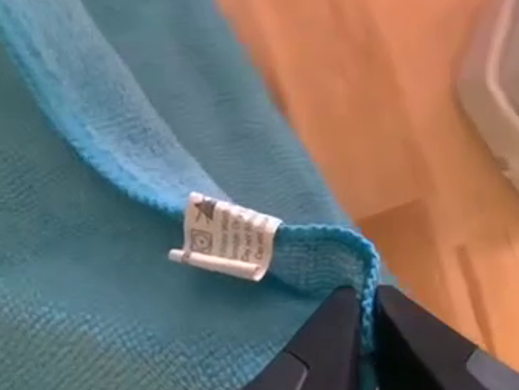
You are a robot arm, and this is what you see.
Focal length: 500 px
Input: From the fingertips, how far forward (along the gripper axis) is the white label seen at x=228, y=233 (mm)? Write numbers in words.
Output: Twenty-three millimetres.
Input: From the fingertips, how far forward (along the gripper axis) is the blue towel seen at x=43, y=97 (mm)? Write numbers in words.
Output: Forty-five millimetres.
Input: Would the gripper have to move left or right to meet the white label seen at x=228, y=233?
Output: Left.
